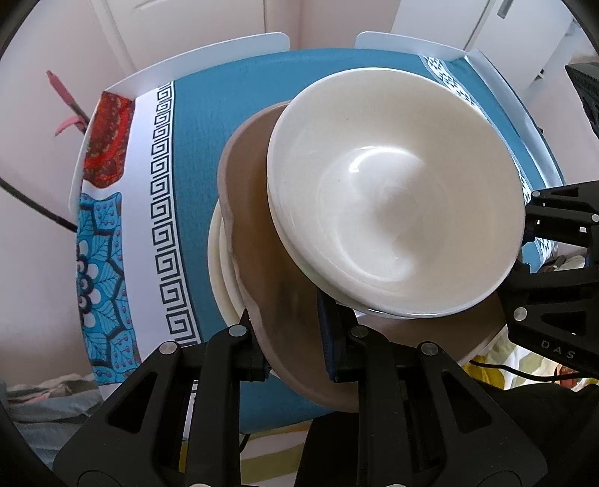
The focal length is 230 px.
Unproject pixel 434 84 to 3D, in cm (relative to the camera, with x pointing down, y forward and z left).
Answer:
(-7.4, 7.8, -6.9)

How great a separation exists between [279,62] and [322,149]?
0.193 metres

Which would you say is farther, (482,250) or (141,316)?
(141,316)

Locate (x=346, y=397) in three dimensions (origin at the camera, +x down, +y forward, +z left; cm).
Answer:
(6.1, 6.9, -2.0)

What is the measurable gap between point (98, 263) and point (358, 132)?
222 millimetres

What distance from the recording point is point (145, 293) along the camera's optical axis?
0.461 feet

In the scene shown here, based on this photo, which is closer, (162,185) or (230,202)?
(230,202)

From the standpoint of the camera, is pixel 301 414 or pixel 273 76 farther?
pixel 273 76

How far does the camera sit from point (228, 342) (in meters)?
0.071

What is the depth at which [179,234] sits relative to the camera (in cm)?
15.4

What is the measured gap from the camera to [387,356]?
6.2 cm

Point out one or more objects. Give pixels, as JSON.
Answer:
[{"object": "cream plate", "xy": [221, 277]}, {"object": "brown tray", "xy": [258, 239]}]

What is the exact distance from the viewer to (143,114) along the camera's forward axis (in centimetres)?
19.0

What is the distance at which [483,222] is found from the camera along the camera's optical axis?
8.8cm

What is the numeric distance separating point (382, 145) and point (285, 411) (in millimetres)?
178

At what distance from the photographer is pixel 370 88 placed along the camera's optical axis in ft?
0.303

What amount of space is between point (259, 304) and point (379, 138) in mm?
108

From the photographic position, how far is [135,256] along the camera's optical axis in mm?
148
